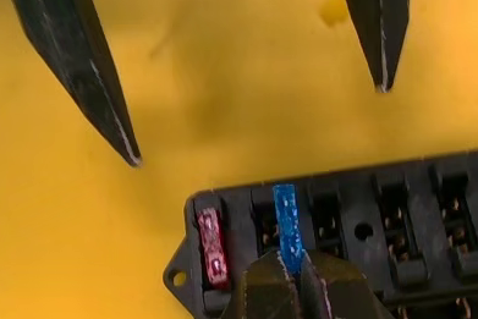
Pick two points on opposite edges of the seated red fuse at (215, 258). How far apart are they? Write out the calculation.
Physical size ≈ 2.0 cm
Edges: (207, 208), (220, 289)
Size in pixels = √((220 - 207)² + (289 - 208)²) = 82 px
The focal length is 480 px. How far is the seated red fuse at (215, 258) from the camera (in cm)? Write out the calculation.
Depth = focal length · physical size / size in pixels = 480 · 2.0 / 82 = 11.7 cm
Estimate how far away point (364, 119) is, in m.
0.159
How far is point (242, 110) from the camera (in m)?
0.163
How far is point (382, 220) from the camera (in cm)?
12.4
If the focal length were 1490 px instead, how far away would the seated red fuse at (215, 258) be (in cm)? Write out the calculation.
Depth = focal length · physical size / size in pixels = 1490 · 2.0 / 82 = 36.3 cm
